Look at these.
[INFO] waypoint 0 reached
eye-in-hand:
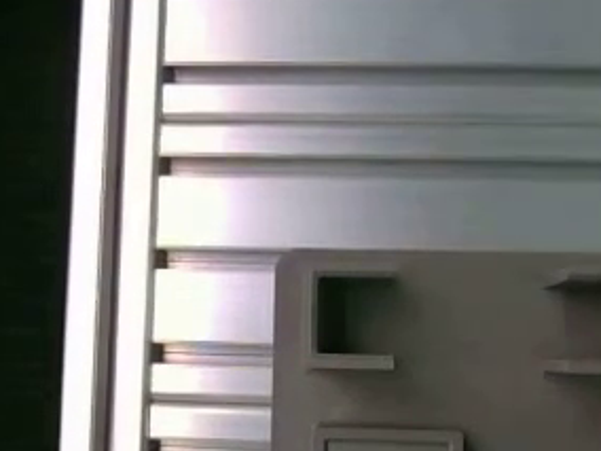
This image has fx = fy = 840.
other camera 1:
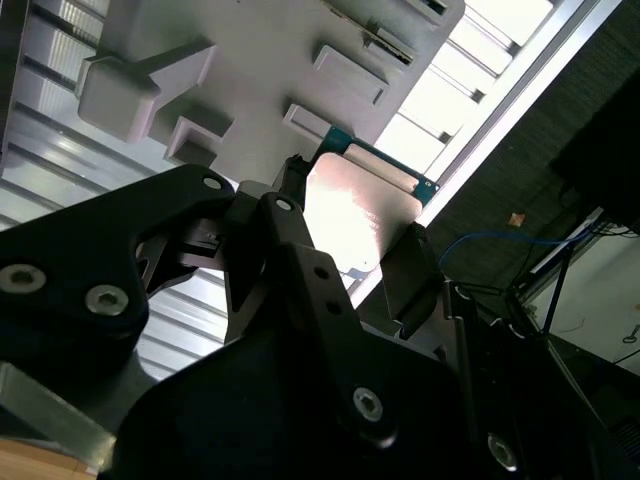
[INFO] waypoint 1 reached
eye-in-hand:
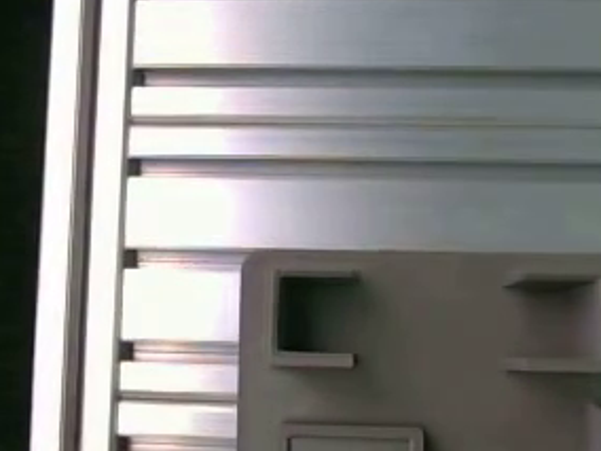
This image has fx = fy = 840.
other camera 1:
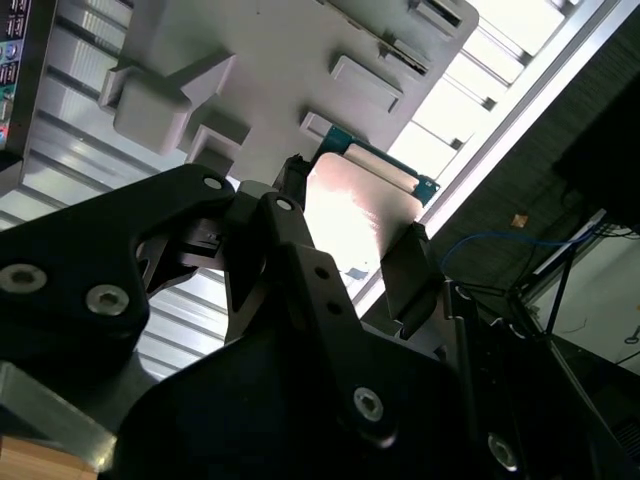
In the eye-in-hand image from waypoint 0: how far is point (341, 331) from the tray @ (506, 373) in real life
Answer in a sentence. The straight-line distance between the tray @ (506, 373) and point (341, 331) is 6.7 centimetres.
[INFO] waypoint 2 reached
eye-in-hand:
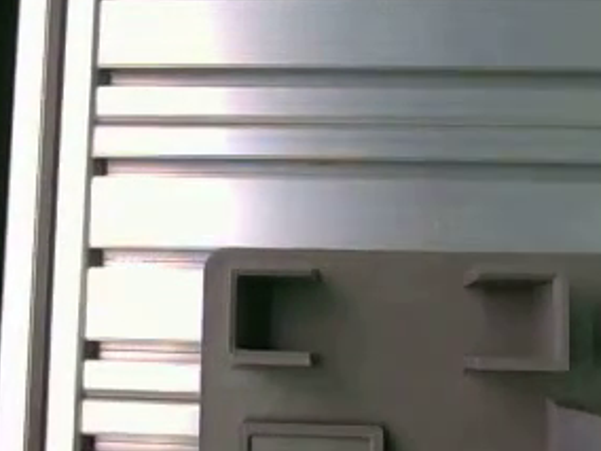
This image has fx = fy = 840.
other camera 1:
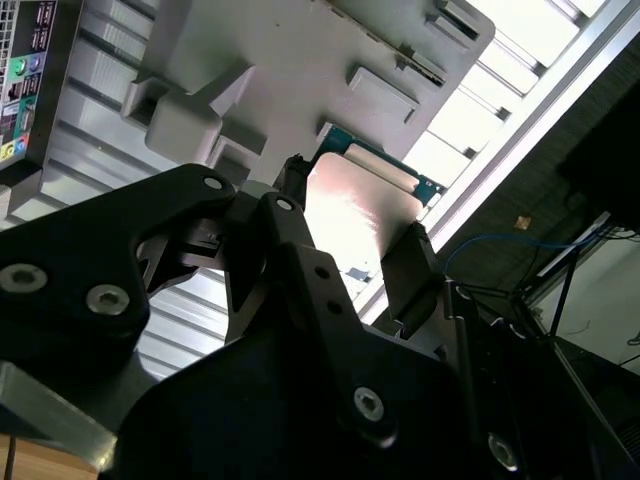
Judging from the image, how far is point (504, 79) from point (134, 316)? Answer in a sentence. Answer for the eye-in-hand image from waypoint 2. The distance of point (504, 79) from point (134, 316) is about 18.5 centimetres.
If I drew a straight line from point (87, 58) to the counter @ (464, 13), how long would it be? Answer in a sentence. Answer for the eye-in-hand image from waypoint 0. The vector from point (87, 58) to the counter @ (464, 13) has a length of 16.0 centimetres.
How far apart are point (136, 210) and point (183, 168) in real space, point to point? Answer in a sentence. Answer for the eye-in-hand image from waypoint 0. The distance separating point (136, 210) and point (183, 168) is roughly 2.7 centimetres.
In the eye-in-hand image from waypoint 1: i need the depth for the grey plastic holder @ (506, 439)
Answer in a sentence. The distance between the camera and the grey plastic holder @ (506, 439) comes out to 32.9 centimetres.
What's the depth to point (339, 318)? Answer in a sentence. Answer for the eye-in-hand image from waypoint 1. Looking through the camera, point (339, 318) is about 34.1 centimetres away.
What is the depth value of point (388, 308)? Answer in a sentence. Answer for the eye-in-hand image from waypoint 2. The camera sees point (388, 308) at a depth of 34.0 centimetres.
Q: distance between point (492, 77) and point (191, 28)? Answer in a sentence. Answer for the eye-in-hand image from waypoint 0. In the real scene, point (492, 77) and point (191, 28) are separated by 12.8 centimetres, point to point.
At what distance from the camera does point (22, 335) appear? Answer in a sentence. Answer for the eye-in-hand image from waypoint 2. Point (22, 335) is at a depth of 35.2 centimetres.
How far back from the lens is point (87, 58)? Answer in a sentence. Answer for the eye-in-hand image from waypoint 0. The z-distance from the camera to point (87, 58) is 36.2 centimetres.
